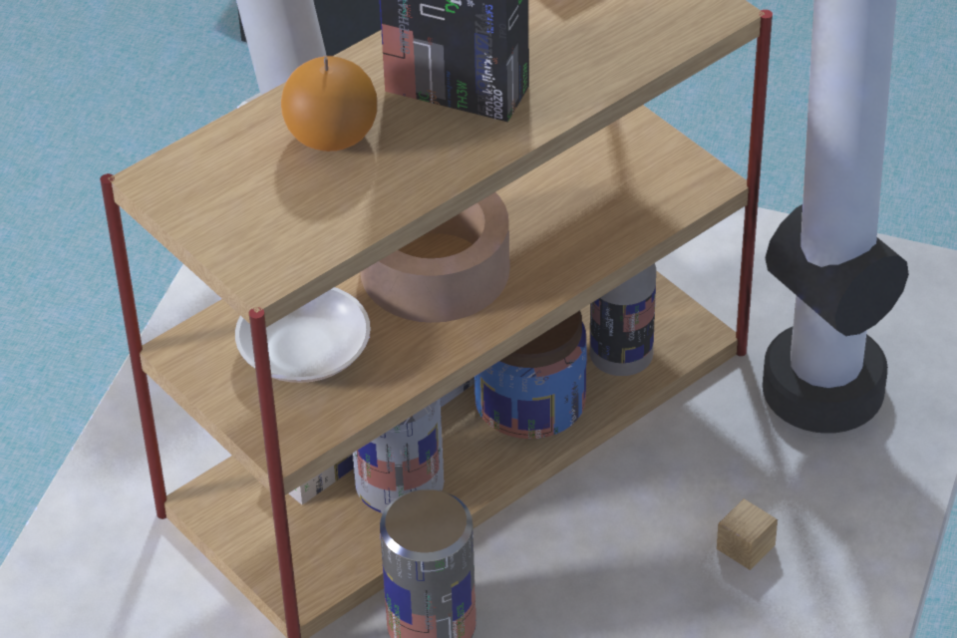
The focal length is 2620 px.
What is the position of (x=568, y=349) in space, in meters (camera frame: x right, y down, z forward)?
(0.069, 0.023, 1.987)

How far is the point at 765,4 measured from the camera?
12.064ft

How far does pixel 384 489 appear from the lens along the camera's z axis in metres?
1.966

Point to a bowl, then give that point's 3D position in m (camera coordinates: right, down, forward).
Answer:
(312, 338), at (-0.120, 0.014, 1.888)

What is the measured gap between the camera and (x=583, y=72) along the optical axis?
183.7 centimetres

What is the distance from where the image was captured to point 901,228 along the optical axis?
335.5 cm

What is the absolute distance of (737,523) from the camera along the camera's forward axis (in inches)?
77.24

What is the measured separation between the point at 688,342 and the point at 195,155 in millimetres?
506

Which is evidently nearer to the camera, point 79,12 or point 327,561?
point 327,561

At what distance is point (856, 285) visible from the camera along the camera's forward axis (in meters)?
1.951

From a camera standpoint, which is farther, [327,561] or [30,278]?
[30,278]

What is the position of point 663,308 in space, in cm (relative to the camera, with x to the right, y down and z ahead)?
(15.1, -0.9, 214.1)

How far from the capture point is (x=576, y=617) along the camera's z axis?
1.944 meters

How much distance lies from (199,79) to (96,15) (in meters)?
0.212

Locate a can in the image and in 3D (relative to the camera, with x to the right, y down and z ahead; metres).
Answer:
(429, 566), at (-0.035, 0.174, 1.838)

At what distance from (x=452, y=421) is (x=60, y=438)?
3.865 feet

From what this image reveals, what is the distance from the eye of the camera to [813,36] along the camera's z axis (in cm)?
182.1

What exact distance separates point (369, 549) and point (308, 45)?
0.434 metres

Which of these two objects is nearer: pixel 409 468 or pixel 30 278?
pixel 409 468
